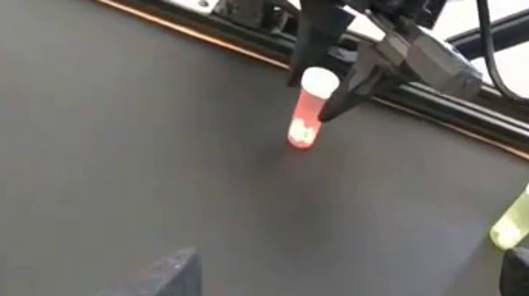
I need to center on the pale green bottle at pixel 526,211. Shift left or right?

Should be right.

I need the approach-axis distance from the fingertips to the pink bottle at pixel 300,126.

Roughly 11in.

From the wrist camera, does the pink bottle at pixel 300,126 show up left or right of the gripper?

Left, no doubt.

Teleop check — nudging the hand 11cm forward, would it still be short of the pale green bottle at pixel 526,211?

Yep

